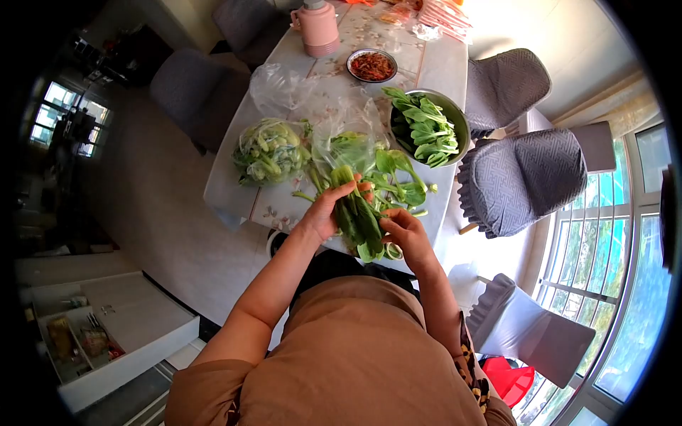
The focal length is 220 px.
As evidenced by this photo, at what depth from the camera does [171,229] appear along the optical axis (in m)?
1.26

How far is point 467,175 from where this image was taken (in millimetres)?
1019

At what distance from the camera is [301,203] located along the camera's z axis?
632 millimetres

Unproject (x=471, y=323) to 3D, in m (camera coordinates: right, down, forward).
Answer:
(0.800, 0.659, 1.085)

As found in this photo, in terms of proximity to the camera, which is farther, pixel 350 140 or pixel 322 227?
pixel 350 140

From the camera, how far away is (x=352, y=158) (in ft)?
1.83

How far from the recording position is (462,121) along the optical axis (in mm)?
561

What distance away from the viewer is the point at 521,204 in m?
0.88

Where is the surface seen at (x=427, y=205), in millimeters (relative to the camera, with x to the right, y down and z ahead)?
(251, -38, 622)

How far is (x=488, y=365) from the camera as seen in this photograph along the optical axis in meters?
0.83

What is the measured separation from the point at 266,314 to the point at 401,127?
0.56m

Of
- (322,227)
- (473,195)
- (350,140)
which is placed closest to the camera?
(322,227)

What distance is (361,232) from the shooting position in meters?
0.44

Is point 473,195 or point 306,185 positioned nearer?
point 306,185

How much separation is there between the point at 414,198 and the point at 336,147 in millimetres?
268

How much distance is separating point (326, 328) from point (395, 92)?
0.62 m

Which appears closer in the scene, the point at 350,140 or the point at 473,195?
the point at 350,140

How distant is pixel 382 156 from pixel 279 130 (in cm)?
29.8

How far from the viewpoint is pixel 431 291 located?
359 mm

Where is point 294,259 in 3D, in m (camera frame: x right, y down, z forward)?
(-0.089, 0.075, 0.390)

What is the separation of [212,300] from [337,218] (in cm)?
146.5

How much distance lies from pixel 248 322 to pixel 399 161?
1.861ft

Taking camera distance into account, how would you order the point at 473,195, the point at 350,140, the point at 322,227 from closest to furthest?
1. the point at 322,227
2. the point at 350,140
3. the point at 473,195
